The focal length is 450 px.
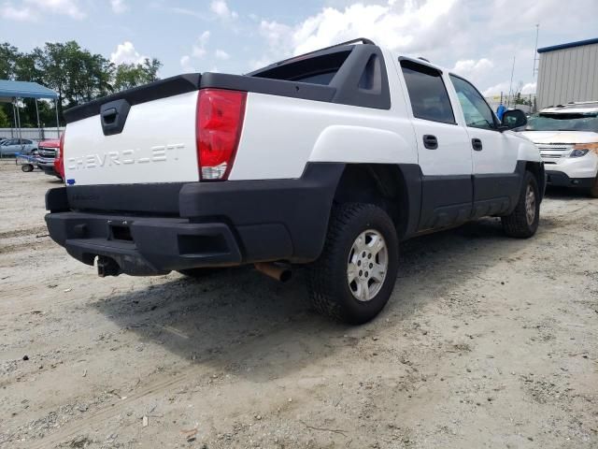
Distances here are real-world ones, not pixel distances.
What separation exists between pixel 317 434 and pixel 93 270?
344 cm

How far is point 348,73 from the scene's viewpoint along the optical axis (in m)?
3.09

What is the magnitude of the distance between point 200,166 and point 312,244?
2.61ft

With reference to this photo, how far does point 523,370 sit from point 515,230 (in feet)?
11.0

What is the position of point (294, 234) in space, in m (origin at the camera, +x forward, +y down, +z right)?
(2.56, 0.06, -0.02)

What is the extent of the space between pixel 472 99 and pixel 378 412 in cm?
370

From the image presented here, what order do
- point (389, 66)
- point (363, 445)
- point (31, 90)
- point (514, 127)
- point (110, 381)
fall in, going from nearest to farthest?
point (363, 445) → point (110, 381) → point (389, 66) → point (514, 127) → point (31, 90)

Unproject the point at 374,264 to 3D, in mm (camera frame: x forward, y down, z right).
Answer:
(3150, 278, 528)

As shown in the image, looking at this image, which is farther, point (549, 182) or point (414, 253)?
point (549, 182)

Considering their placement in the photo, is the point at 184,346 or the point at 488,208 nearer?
the point at 184,346

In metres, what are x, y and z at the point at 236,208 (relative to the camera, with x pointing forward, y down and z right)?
(2.31, -0.08, -0.32)

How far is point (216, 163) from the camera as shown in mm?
2281

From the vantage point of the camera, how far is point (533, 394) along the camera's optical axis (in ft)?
7.54

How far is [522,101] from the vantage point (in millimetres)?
28391

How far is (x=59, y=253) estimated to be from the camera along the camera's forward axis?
17.8 ft

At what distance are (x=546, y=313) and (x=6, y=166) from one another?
2352 centimetres

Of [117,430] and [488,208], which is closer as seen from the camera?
[117,430]

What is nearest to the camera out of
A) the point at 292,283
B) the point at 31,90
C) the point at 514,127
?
the point at 292,283

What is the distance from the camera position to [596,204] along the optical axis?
27.2ft

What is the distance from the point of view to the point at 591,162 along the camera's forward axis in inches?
340

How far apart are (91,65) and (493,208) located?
2887 inches

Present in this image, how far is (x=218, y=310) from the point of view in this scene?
3.52 metres

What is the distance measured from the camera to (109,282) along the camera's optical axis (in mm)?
4285
